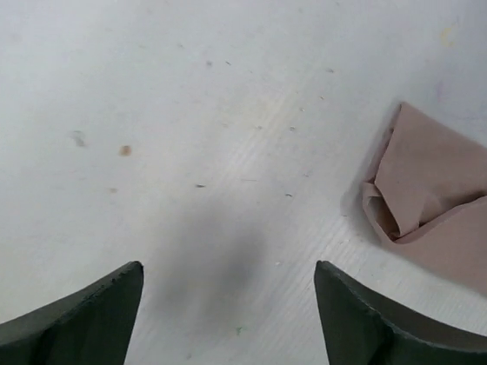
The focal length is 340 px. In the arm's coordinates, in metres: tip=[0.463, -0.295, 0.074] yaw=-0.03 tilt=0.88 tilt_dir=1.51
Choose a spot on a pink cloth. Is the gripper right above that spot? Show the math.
Pink cloth: at (443, 197)
Spot straight below the gripper: (229, 256)
Gap right in the image ≈ 0.131 m
Gap up in the image ≈ 0.036 m
Image right, in the arm's axes = (cos(yaw), sin(yaw)) = (cos(-0.03), sin(-0.03)) = (1.000, -0.030)
Image up, in the arm's axes = (-sin(yaw), cos(yaw)) = (0.030, 1.000)
Move = gap right × image right + gap up × image up = 0.131 × (1.000, -0.030) + 0.036 × (0.030, 1.000) = (0.132, 0.032) m
Target = tip + move = (0.463, -0.295) + (0.132, 0.032) = (0.595, -0.263) m
Distance to move = √(0.132² + 0.032²) = 0.136 m
Lined up (within 0.02 m)? 0.136 ≥ 0.02, so no
